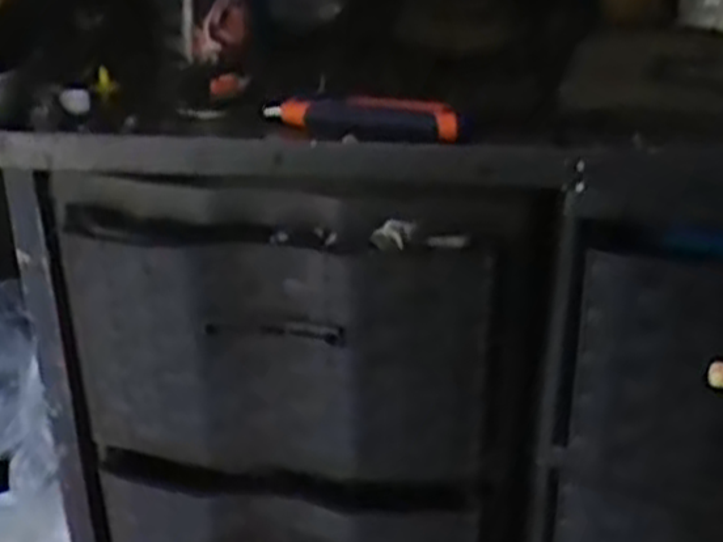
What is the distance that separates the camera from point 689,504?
28.03 inches

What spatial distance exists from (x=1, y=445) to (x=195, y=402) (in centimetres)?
39.5

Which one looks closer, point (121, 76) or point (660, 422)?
point (660, 422)

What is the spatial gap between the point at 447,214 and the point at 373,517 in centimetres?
23.5

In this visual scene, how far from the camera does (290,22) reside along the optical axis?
3.012ft

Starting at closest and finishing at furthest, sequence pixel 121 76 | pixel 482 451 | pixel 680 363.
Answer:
1. pixel 680 363
2. pixel 482 451
3. pixel 121 76

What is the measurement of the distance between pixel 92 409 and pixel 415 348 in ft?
0.892

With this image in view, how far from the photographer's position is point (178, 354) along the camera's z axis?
2.330ft

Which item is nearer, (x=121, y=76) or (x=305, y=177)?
(x=305, y=177)

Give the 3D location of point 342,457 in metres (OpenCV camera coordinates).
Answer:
(-0.014, 0.136, 0.732)

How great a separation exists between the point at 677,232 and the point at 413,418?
0.220 metres

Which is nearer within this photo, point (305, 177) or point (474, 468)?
point (305, 177)

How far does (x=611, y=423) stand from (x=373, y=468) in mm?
173

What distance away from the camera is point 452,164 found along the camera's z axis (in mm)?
618

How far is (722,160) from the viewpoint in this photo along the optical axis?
65.6 cm

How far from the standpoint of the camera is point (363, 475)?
741mm

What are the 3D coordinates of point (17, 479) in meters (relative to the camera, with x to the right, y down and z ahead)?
(-0.350, 0.213, 1.014)

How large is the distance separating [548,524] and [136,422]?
1.054 ft

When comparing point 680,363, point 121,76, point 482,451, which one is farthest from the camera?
point 121,76

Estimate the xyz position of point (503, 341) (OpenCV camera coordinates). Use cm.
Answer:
(9.9, 4.9, 70.4)

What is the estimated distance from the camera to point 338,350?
2.254 feet

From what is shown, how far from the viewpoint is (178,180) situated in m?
0.660

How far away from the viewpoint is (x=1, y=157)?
665 mm
